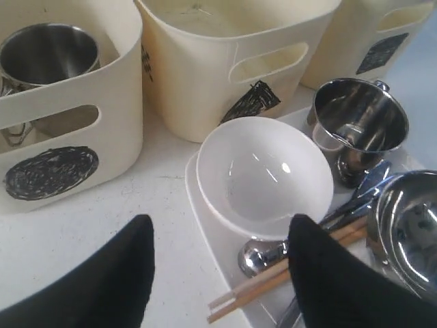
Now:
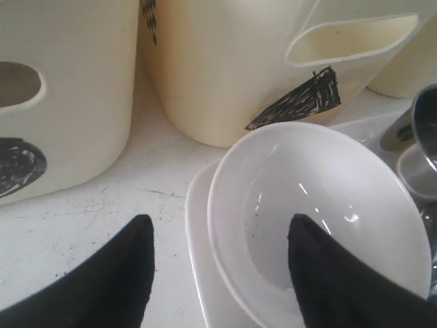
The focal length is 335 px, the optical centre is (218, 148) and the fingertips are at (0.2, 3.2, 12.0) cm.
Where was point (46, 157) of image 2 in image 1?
[98, 157]
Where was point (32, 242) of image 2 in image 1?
[92, 216]
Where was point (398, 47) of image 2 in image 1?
[304, 61]
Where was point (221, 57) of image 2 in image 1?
[192, 85]
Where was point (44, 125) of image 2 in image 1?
[99, 137]
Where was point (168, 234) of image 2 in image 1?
[177, 201]
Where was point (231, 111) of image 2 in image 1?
[205, 117]
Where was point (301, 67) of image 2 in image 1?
[241, 83]
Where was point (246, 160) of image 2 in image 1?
[216, 144]
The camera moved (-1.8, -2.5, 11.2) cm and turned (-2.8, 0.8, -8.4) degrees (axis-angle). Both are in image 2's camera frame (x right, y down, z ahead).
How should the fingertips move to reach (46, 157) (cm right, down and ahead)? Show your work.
Same point in image 1: (98, 157)
Lens distortion: small
With the camera's turn undone = (98, 157) rotated by (2.8, -0.8, 8.4) degrees = (94, 123)
Shift in x = 94 - 46 = 48 px
Pixels from centre = 94 - 218 = -124 px
Depth = (focal length * move right - pixels from centre * move ahead) / shift = (335 * (-1.8) - (-124) * 11.2) / 48 = (-603 - (-1388.8)) / 48 = 785.8 / 48 = 16.4 cm
Right of the camera = (x - centre x) * depth / focal length = (46 - 218) * 16.4 / 335 = -8.4 cm
Down from the camera = (y - centre y) * depth / focal length = (157 - 148) * 16.4 / 335 = 0.4 cm
Offset = (right, down, depth) - fingertips = (-8.4, 0.4, 16.4) - (0.2, 3.2, 12.0) = (-8.6, -2.8, 4.4) cm
Between the fingers? no
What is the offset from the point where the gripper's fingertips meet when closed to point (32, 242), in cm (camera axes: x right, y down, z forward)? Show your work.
Same point in image 1: (92, 216)
Lens distortion: small
With the camera's turn undone = (92, 216) rotated by (2.8, -0.8, 8.4) degrees = (80, 180)
Shift in y = 180 - 242 = -62 px
Pixels from centre = 180 - 148 = 32 px
Depth = (focal length * move down - pixels from centre * move ahead) / shift = (335 * (-2.5) - 32 * 11.2) / (-62) = (-837.5 - 358.4) / (-62) = -1195.9 / (-62) = 19.3 cm
Right of the camera ≈ -10.5 cm
Down from the camera ≈ 5.4 cm
Offset = (right, down, depth) - fingertips = (-10.5, 5.4, 19.3) - (0.2, 3.2, 12.0) = (-10.7, 2.2, 7.3) cm
Between the fingers? no
